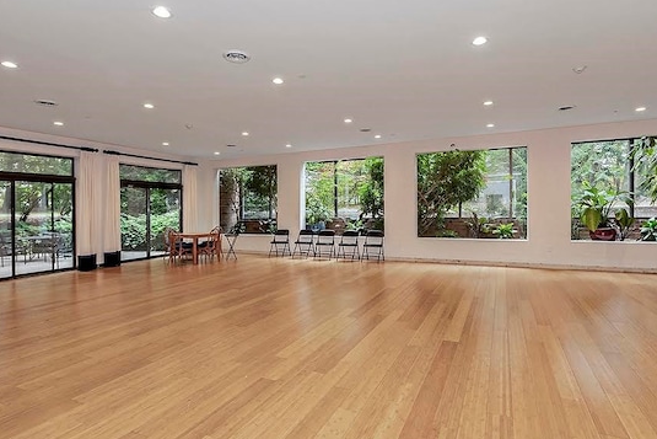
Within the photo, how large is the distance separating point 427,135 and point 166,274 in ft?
20.3

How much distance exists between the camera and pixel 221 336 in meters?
3.73

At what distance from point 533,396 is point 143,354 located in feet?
9.68

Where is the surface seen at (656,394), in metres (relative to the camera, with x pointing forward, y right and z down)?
(2.51, 2.10, 1.12)

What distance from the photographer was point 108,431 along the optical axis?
2.08 metres

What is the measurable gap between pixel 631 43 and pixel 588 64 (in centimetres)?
53

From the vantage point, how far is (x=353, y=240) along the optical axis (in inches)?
406

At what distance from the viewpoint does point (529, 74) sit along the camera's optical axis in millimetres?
4955

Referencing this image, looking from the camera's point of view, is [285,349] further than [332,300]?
No

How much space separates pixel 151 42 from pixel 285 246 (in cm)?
769

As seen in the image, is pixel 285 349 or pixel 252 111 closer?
pixel 285 349

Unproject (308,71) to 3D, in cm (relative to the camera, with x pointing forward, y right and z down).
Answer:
(479, -24, -174)

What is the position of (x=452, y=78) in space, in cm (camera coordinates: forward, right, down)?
(502, 154, -175)

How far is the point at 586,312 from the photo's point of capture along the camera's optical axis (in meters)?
4.61

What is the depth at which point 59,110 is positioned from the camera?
20.7 ft

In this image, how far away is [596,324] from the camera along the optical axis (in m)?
4.15

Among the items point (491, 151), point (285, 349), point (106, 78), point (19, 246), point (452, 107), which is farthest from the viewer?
point (491, 151)

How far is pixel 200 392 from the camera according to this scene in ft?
8.35

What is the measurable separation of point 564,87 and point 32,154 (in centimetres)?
945

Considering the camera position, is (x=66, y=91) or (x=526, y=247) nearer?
(x=66, y=91)

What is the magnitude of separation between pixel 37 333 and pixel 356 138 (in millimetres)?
6911

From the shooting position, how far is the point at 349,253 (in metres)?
10.4

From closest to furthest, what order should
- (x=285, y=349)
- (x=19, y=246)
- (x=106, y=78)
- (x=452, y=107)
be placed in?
(x=285, y=349) < (x=106, y=78) < (x=452, y=107) < (x=19, y=246)
